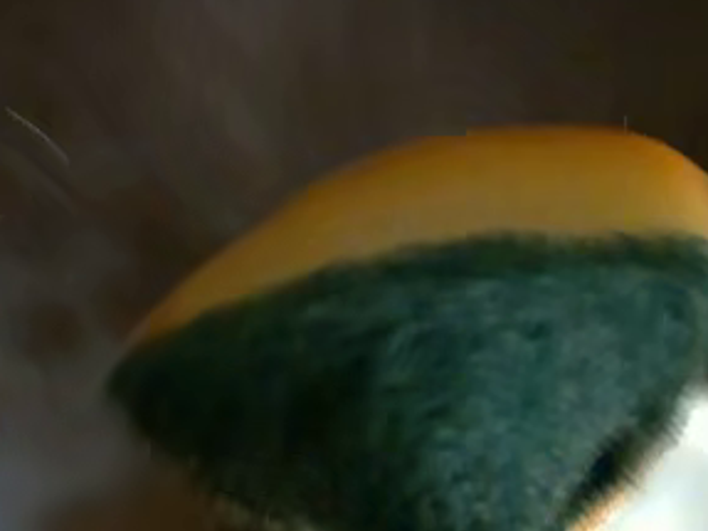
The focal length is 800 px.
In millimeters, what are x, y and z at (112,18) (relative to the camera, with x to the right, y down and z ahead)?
(-33, -34, 116)

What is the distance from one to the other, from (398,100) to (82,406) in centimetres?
6.8

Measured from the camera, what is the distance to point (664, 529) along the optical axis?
0.159 metres

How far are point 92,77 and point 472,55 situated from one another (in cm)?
5.5

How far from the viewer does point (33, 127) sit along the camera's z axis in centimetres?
11.8

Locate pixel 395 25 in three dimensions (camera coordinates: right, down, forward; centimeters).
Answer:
(0.7, -3.6, 12.2)

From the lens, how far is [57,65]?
4.58 inches

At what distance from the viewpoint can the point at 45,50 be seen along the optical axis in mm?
116

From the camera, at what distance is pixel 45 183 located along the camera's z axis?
4.74 inches

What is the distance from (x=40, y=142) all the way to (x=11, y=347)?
31mm

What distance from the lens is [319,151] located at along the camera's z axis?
4.92 inches

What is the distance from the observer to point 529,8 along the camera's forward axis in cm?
12.4

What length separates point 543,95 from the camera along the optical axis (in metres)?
0.128

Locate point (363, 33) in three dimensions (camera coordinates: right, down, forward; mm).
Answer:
(2, -35, 121)

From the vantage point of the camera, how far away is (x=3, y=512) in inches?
5.22
